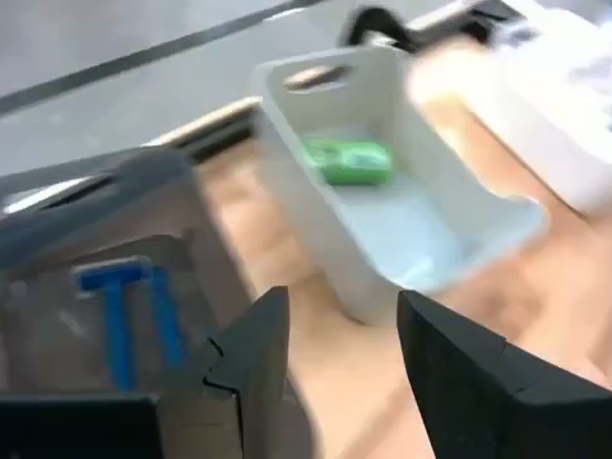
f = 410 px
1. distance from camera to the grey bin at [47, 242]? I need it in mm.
Close to 261 millimetres.
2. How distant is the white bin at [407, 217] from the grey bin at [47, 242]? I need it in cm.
Around 26.8 centimetres.
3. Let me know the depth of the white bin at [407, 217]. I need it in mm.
The depth is 354 millimetres.
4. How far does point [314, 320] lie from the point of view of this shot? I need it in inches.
Point [314, 320] sits about 11.9 inches away.
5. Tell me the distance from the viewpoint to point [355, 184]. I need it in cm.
It's about 35.6 centimetres away.
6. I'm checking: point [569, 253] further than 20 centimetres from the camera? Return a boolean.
True
